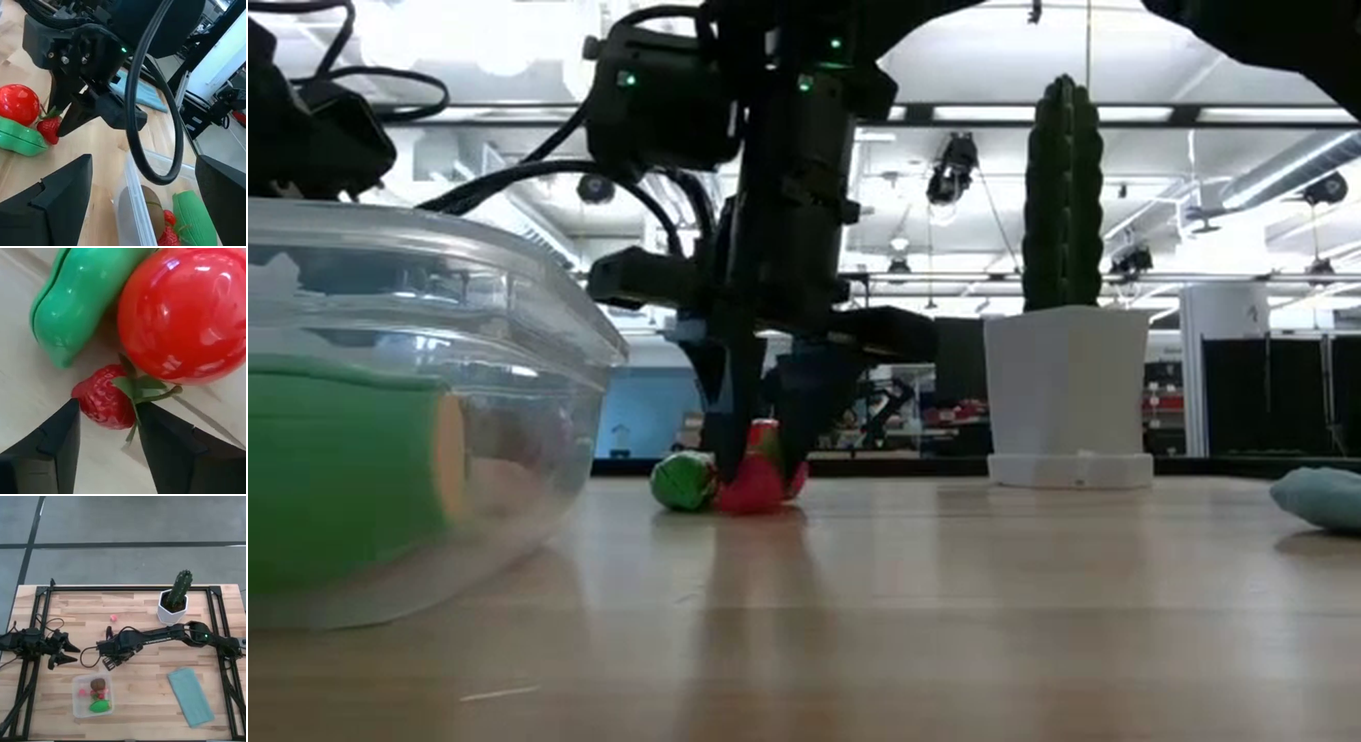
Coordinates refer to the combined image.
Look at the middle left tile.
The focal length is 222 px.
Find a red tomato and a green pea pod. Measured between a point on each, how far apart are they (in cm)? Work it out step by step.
Red tomato: at (190, 313), depth: about 7.5 cm
Green pea pod: at (80, 298), depth: about 8.8 cm
Difference across the image: about 3.9 cm
Depth difference = 8.8 - 7.5 = 1.3 cm
Distance = sqrt(difference across the image^2 + depth difference^2) = sqrt(3.9^2 + 1.3^2) = 4.1 cm
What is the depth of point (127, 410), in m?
0.107
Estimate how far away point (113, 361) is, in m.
0.120
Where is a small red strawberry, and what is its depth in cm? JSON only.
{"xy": [104, 404], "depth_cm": 10.6}
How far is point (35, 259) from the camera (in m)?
0.111
